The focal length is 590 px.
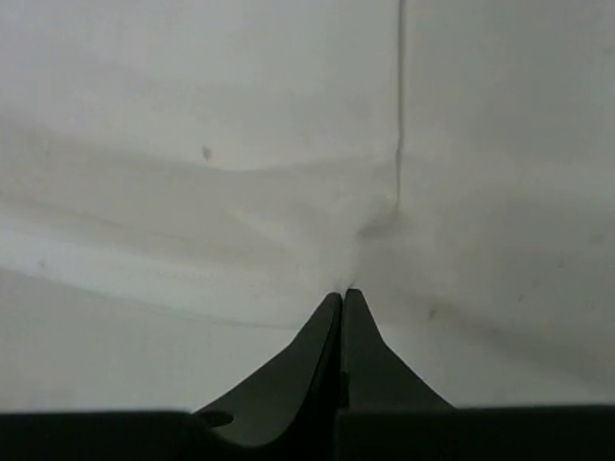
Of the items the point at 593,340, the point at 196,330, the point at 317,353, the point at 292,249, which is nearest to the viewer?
the point at 317,353

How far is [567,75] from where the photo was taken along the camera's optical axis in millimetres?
155

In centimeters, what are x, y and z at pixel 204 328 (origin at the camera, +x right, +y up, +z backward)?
(-4.5, -4.3, -26.6)

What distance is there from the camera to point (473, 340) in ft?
0.590

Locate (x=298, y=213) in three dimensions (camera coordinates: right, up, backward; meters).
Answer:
(-0.003, 0.006, -0.221)

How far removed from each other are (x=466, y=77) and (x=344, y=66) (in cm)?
4.4

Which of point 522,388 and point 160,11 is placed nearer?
point 522,388

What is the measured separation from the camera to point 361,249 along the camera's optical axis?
20.3 centimetres

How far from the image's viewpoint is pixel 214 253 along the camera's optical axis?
0.252 m

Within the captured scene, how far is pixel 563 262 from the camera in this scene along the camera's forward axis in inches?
6.28

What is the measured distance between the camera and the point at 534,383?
0.170 m

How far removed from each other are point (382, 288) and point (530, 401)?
60 millimetres

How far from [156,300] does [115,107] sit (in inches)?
3.59

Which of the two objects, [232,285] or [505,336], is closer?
[505,336]

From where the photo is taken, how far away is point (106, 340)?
1.036ft

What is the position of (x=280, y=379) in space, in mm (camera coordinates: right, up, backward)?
(-4, -23, -92)

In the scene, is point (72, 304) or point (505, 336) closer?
point (505, 336)

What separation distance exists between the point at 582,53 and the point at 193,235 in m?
0.170

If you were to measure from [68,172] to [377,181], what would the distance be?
185mm

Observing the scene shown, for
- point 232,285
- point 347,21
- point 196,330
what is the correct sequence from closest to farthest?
point 347,21 → point 232,285 → point 196,330

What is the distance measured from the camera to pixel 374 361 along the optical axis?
0.097 metres

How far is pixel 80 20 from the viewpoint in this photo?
0.291m

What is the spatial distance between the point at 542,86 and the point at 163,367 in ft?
0.707
